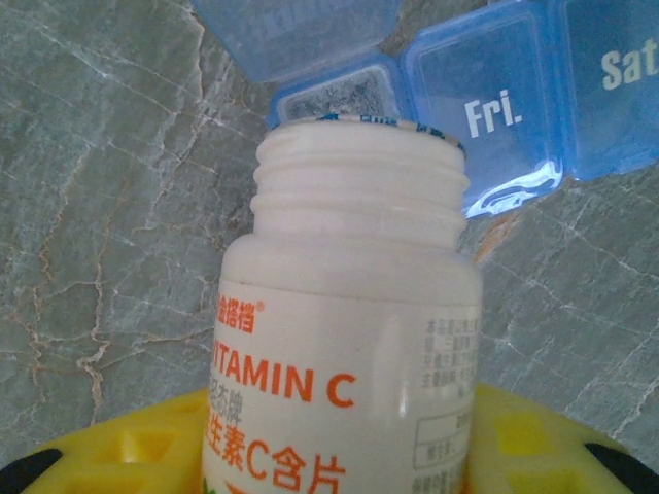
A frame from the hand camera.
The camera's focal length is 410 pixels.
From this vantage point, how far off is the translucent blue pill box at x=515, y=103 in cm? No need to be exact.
8 cm

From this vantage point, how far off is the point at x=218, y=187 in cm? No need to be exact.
11 cm

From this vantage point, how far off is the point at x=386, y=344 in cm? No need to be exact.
5 cm

